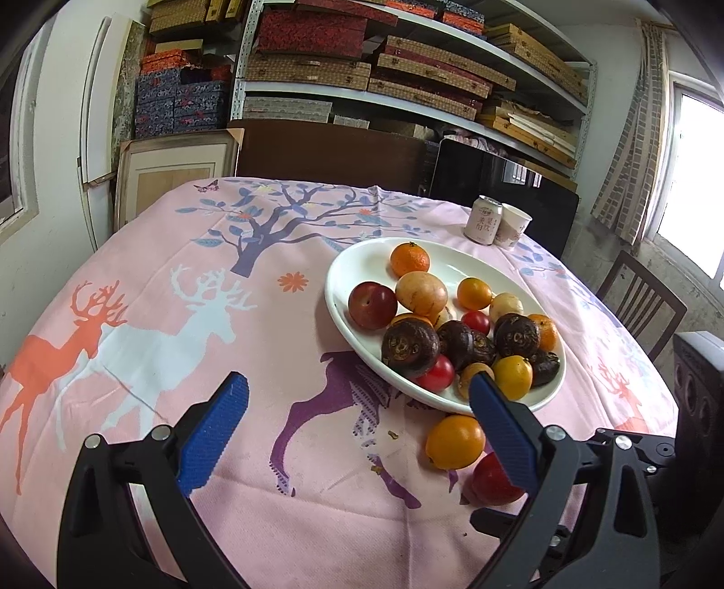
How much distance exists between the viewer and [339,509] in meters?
0.12

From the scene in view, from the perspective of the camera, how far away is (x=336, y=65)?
0.86 metres

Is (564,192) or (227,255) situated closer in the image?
(227,255)

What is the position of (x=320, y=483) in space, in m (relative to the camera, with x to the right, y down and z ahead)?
(-0.022, 0.107, 0.135)

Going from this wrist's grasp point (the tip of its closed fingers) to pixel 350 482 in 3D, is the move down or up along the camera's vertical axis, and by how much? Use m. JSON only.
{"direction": "down", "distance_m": 0.074}

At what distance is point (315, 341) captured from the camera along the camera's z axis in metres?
0.23

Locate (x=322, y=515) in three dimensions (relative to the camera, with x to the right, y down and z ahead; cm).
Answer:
(-1.9, 12.0, 11.8)

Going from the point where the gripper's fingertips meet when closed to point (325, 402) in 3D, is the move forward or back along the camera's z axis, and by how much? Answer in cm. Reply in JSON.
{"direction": "forward", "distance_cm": 5.3}

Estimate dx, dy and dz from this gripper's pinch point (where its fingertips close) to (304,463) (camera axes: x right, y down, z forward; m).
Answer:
(-0.032, 0.063, 0.013)

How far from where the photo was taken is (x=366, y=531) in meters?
0.11

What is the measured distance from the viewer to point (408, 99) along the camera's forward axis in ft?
3.25

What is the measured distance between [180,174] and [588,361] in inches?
55.76

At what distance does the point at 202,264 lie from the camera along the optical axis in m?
0.28

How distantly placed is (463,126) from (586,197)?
912 mm

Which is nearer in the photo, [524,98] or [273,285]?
[273,285]

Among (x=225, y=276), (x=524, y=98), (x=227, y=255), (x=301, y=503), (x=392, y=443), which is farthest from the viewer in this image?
(x=524, y=98)

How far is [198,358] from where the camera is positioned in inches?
7.18

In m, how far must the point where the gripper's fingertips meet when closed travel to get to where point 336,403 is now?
0.07

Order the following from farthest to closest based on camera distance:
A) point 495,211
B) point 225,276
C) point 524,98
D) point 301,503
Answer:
point 524,98 > point 495,211 > point 225,276 > point 301,503

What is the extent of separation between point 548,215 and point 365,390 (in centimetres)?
157.6

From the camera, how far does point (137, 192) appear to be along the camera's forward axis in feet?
3.00

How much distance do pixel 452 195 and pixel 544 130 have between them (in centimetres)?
73.9

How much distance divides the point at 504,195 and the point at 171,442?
146.0 centimetres

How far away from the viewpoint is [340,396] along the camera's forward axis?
189 millimetres

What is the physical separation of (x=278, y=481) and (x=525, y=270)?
19.65 inches

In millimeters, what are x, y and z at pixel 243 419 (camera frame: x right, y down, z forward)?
(-74, 78, 156)

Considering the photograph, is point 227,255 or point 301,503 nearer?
point 301,503
